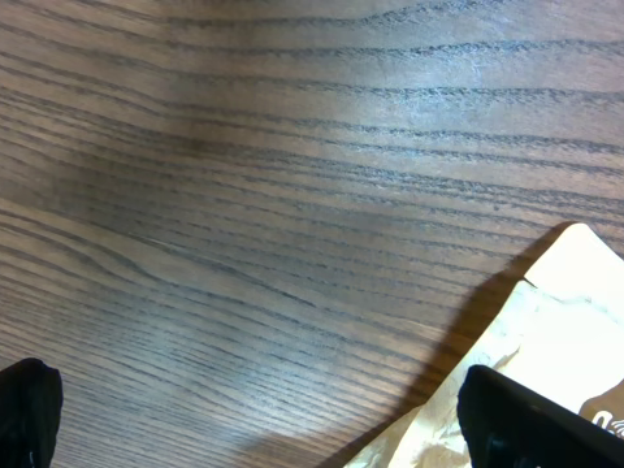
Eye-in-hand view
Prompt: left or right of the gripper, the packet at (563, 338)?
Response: In this image, the packet at (563, 338) sits on the gripper's right.

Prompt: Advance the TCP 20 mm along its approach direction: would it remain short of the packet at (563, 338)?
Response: yep

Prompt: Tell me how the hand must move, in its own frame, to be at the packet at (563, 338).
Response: The hand-frame displacement from the fingertips to the packet at (563, 338) is 115 mm to the right, 30 mm down and 52 mm forward.

